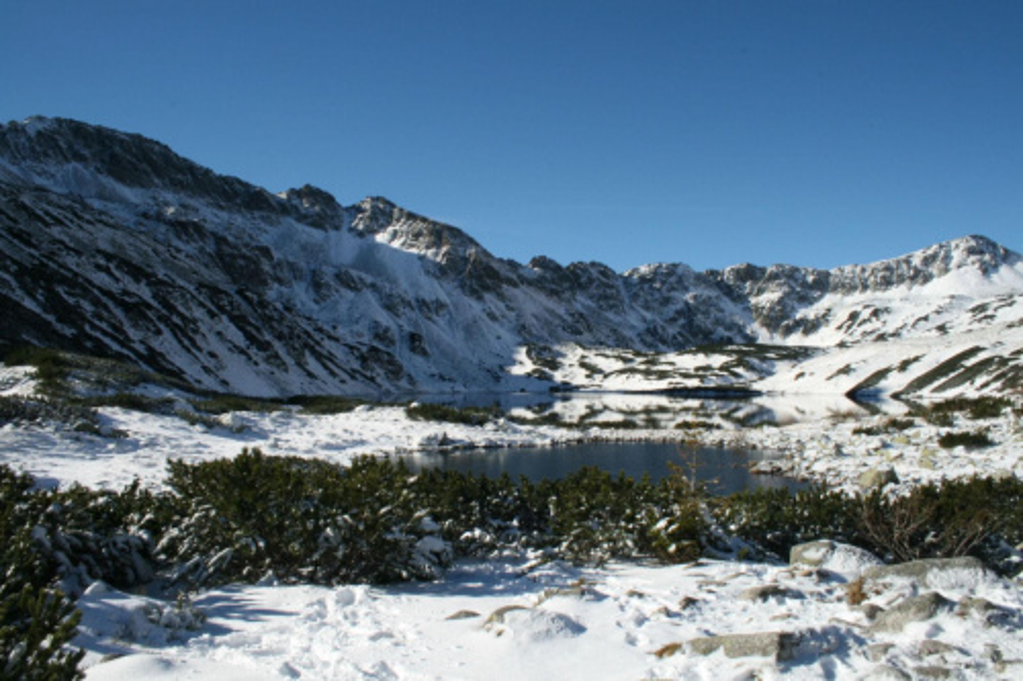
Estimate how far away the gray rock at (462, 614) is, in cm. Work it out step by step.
Endpoints: (445, 617), (479, 613)
Actual size ≈ 37.1 cm
Size in the image = √((479 - 445)² + (617 - 613)²) = 34 px
Focal length ≈ 620 px
Distance = focal length × actual size / size in the image = 620 × 37.1 / 34 = 676.5 cm
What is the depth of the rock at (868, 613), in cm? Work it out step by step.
Endpoints: (852, 610), (884, 610)
Actual size ≈ 30.0 cm
Size in the image = 884 - 852 = 32 px
Distance = focal length × actual size / size in the image = 620 × 30.0 / 32 = 581.2 cm
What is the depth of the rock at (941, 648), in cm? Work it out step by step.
Endpoints: (917, 652), (958, 647)
Actual size ≈ 32.7 cm
Size in the image = √((958 - 917)² + (652 - 647)²) = 41 px
Distance = focal length × actual size / size in the image = 620 × 32.7 / 41 = 494.5 cm
